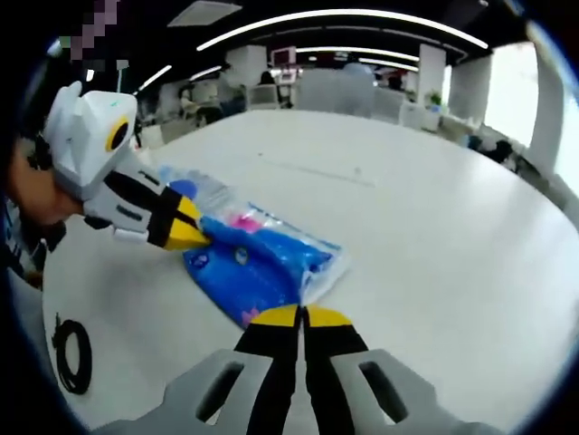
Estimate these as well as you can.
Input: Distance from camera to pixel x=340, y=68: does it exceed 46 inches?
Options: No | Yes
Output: Yes
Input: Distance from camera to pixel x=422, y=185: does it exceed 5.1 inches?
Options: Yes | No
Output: Yes
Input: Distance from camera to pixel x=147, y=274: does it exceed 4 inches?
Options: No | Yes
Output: Yes
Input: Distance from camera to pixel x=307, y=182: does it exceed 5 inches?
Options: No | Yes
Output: Yes
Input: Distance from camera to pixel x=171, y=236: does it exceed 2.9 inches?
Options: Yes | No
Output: Yes
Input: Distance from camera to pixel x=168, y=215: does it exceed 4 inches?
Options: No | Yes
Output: Yes
